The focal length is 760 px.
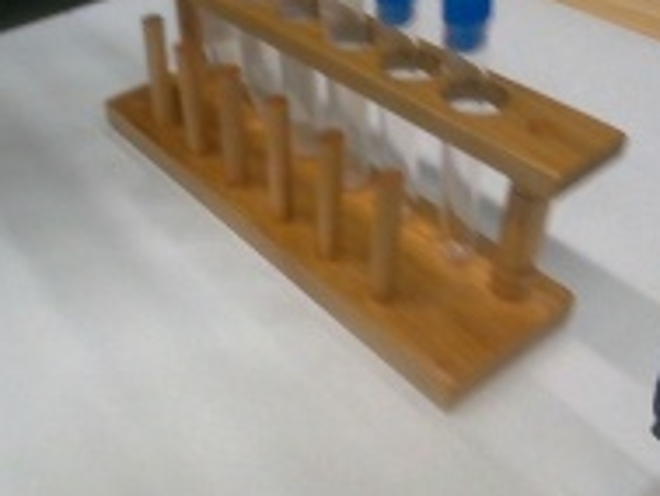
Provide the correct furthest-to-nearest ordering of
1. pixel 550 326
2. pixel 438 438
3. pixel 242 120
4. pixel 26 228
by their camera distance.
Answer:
1. pixel 26 228
2. pixel 242 120
3. pixel 550 326
4. pixel 438 438

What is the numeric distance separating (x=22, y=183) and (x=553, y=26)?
0.328 metres

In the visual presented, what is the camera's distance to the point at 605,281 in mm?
324

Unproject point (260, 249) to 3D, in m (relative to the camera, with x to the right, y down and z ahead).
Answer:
(-0.031, 0.001, 0.325)

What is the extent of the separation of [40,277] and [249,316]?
94 millimetres

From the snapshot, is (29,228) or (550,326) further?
(29,228)

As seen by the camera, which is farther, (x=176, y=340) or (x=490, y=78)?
(x=176, y=340)

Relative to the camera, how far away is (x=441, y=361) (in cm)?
27.0

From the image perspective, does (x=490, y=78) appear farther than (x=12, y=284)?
No

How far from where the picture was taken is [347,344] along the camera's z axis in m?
0.294

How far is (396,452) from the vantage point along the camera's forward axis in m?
0.260

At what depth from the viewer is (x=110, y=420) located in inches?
10.34

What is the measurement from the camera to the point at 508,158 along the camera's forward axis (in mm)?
242

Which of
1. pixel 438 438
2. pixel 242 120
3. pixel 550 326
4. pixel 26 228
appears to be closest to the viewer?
pixel 438 438

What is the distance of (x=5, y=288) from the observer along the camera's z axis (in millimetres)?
309

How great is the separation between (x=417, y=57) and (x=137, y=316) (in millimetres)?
147

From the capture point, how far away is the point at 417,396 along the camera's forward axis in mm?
277

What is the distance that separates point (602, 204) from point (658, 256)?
3.6cm

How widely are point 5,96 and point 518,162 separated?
12.43 inches

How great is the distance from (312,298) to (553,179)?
0.367ft

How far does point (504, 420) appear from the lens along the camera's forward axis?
0.892 feet

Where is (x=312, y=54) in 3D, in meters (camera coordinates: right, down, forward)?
(-0.007, -0.074, 0.290)

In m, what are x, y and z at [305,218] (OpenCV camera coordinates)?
(-0.011, -0.013, 0.324)
